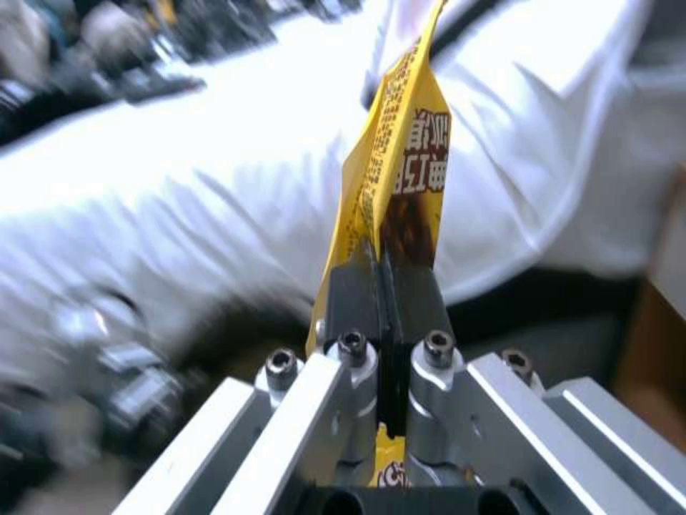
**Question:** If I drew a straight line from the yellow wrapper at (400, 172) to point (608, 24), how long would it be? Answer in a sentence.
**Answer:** The distance separating the yellow wrapper at (400, 172) and point (608, 24) is roughly 33.3 cm.

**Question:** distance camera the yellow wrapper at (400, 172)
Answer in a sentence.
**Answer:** The depth of the yellow wrapper at (400, 172) is 12.6 cm.

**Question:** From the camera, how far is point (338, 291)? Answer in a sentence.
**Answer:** From the lens, point (338, 291) is about 11.4 cm away.

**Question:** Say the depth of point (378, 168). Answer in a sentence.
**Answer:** From the viewpoint of this photo, point (378, 168) is 12.9 cm away.

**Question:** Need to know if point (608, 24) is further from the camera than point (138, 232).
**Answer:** no

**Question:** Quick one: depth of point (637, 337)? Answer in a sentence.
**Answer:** Along the camera's viewing axis, point (637, 337) is 62.6 cm out.

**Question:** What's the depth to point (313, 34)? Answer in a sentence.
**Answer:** The photo places point (313, 34) at a depth of 88.9 cm.

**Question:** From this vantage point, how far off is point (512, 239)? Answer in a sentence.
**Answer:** The distance between the lens and point (512, 239) is 44.4 cm.

